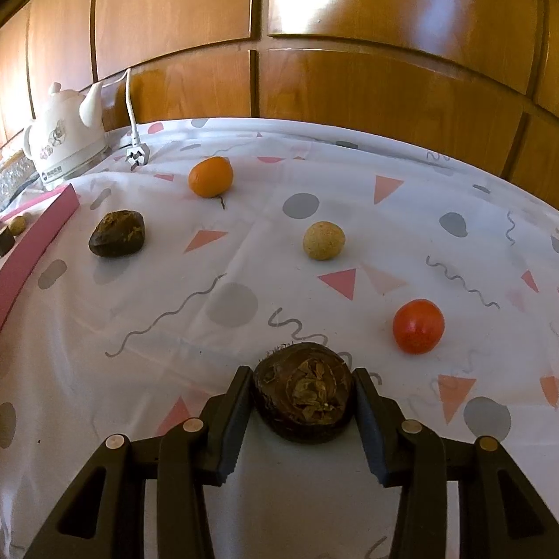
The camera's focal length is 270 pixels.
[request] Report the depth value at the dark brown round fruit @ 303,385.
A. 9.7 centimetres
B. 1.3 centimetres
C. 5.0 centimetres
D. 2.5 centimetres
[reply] A
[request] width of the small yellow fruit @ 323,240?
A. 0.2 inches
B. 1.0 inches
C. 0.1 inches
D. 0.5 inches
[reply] B
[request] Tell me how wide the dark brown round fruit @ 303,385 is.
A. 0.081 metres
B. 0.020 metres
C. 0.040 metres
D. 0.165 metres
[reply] C
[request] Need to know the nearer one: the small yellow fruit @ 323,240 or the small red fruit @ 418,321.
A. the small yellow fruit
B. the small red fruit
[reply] B
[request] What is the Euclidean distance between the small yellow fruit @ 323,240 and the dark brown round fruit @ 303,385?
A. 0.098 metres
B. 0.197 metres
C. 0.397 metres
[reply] A
